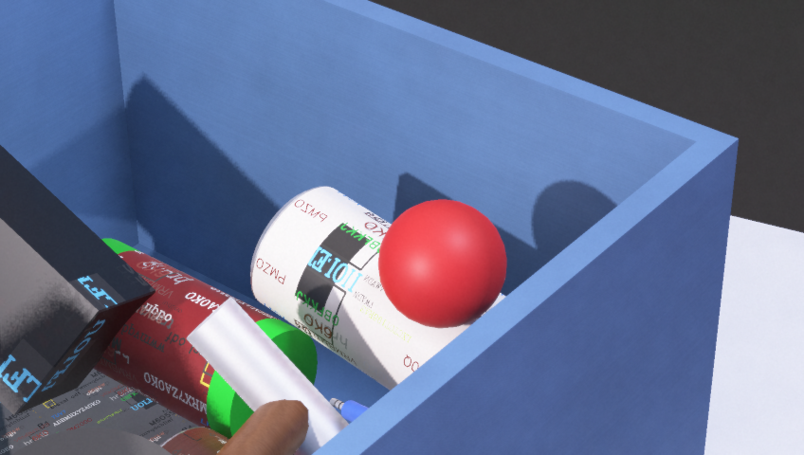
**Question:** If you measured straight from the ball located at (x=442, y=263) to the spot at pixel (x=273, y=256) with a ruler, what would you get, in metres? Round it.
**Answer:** 0.12

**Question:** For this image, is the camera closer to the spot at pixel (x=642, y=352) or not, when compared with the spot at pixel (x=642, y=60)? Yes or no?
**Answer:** yes

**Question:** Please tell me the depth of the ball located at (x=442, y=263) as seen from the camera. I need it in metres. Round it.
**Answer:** 0.82

